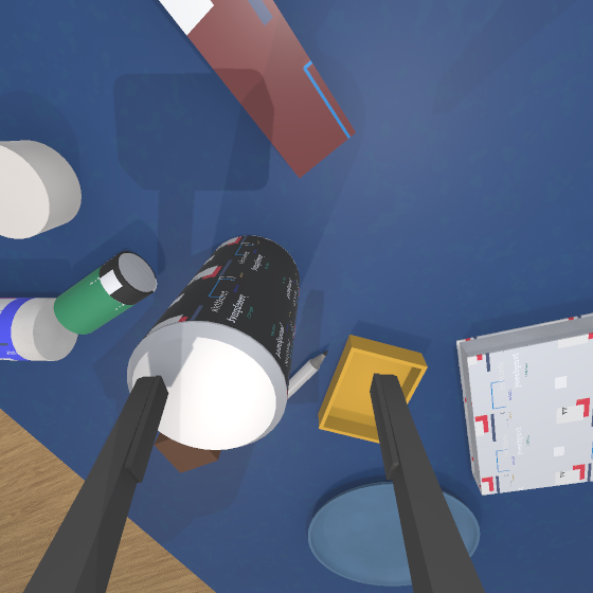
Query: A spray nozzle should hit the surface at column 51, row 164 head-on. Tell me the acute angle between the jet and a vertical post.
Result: 90 deg
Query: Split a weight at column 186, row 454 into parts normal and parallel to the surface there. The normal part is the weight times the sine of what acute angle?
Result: 90 deg
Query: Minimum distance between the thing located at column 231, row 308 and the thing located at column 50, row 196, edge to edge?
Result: 91 millimeters
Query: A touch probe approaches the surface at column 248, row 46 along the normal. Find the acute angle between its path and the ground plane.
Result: 76 deg
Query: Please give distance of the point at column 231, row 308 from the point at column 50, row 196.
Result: 144 millimeters
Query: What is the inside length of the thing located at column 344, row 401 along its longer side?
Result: 76 millimeters
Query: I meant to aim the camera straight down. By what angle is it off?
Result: 26 deg
